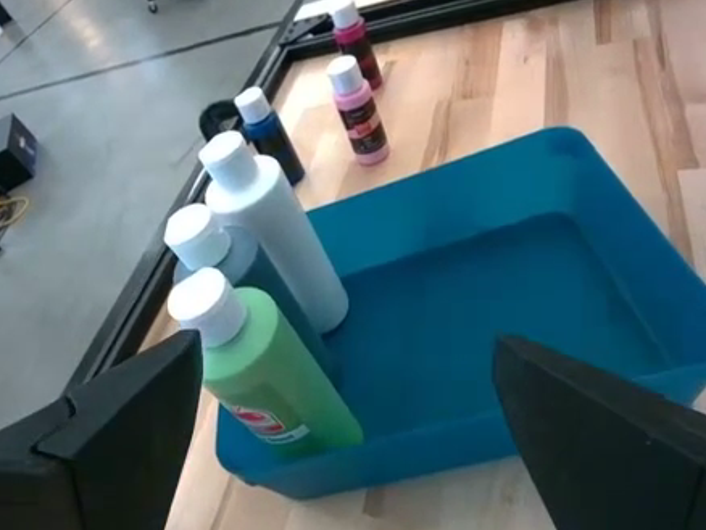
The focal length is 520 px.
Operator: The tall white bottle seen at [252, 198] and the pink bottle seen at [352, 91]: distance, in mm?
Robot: 202 mm
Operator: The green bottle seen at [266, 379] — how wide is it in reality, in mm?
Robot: 47 mm
